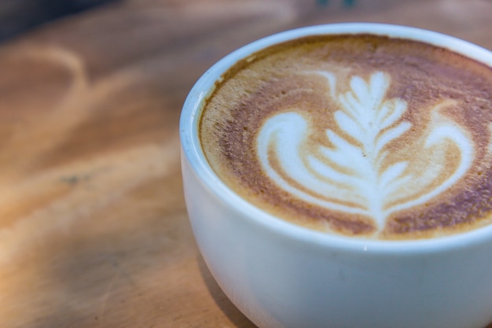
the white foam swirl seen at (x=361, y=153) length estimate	6cm.
